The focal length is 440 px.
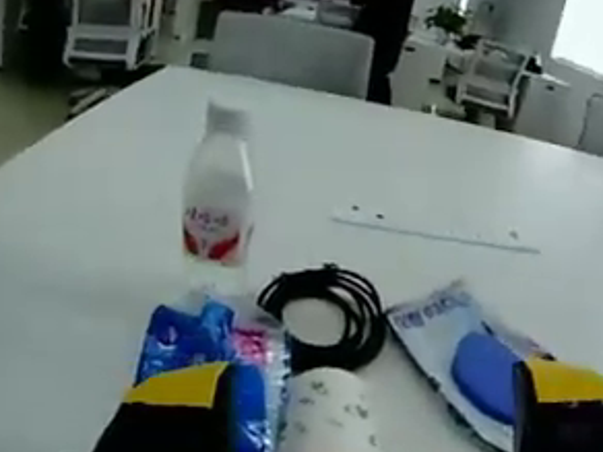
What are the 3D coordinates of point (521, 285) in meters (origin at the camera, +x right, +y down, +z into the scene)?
(0.250, 0.075, 0.457)

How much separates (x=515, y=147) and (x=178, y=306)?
2.908 feet

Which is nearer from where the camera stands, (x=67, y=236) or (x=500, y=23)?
(x=67, y=236)

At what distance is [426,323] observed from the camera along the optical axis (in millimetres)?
369

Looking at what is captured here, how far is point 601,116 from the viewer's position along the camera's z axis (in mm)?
1257

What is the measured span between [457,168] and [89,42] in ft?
8.078

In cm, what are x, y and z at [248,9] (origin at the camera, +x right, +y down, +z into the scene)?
(-30.9, -111.3, 207.4)

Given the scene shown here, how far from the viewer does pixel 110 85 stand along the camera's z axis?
264.2cm

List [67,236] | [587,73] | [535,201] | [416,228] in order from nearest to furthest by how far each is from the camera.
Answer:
[67,236]
[416,228]
[535,201]
[587,73]

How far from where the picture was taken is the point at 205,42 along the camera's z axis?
2.175 m

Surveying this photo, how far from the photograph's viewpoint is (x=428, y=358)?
0.335m

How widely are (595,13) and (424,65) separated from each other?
1.997 m

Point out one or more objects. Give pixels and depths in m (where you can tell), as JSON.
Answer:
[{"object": "blue lid", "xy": [463, 362], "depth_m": 0.332}, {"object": "coiled black cable", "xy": [329, 312]}, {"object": "paper cup", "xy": [329, 444], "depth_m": 0.195}, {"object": "thin white strip", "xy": [436, 234], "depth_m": 0.533}, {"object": "white table", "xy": [13, 285], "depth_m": 0.327}, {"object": "upright small bottle", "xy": [217, 201], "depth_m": 0.295}]

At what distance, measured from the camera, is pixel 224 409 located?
0.311 feet

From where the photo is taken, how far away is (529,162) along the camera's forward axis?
2.833ft

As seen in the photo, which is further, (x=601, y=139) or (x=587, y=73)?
(x=587, y=73)

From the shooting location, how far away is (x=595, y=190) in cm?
79.1

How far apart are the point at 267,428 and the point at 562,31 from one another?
4866mm
